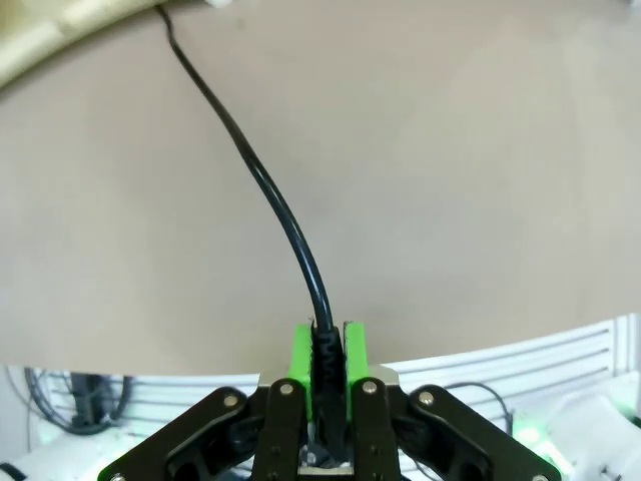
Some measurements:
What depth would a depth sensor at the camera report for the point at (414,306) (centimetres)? approximately 30.2 centimetres
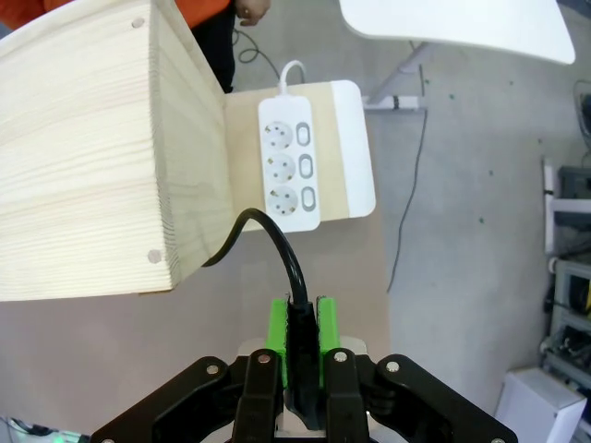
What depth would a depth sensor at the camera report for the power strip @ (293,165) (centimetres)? approximately 41.5 centimetres
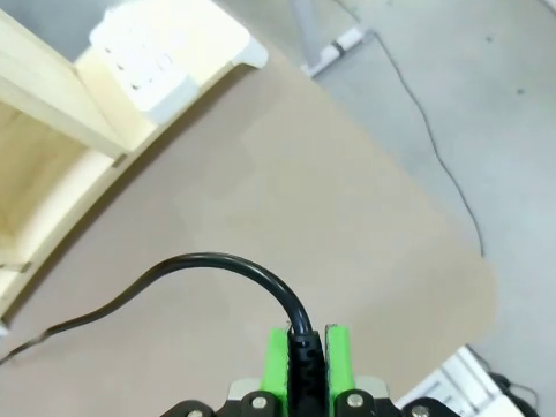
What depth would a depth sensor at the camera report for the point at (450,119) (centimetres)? approximately 137.2 centimetres
